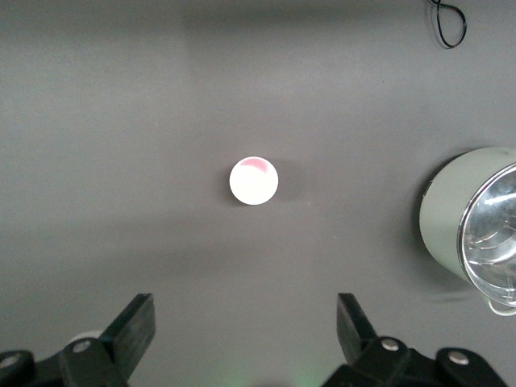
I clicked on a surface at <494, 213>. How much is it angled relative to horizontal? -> 21 deg
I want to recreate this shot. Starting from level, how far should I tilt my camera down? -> 77 deg
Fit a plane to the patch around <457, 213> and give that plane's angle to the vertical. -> 1 deg
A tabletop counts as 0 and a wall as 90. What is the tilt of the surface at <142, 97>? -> 0 deg
